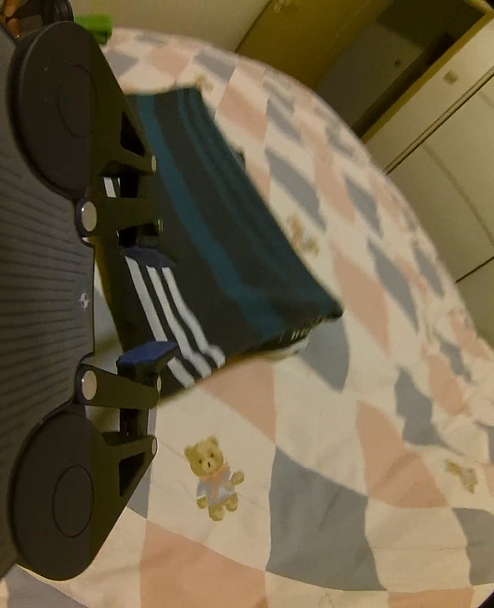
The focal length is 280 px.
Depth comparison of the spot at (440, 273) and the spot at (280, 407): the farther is the spot at (440, 273).
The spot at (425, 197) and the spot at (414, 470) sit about 167.7 cm from each other.
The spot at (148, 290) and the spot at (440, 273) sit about 80.8 cm from each other.
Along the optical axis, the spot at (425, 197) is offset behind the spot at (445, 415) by 99.1 cm.
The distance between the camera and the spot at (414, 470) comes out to 26.0 cm.
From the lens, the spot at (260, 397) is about 25.7 cm away.
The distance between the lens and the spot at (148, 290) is 22.6 cm.
